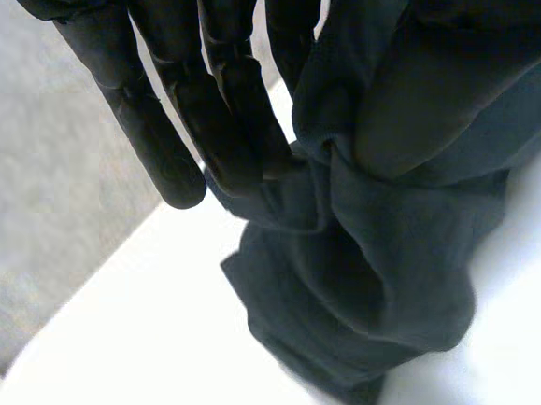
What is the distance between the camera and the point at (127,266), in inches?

Maybe 25.6 in.

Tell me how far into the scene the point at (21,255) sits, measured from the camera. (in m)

That's 0.631 m.

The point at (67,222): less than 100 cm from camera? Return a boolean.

true

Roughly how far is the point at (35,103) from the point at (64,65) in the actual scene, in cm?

I'd say 7.6 cm.

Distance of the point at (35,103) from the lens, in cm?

It's about 59.2 cm away.

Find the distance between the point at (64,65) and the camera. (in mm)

About 599 mm from the camera.

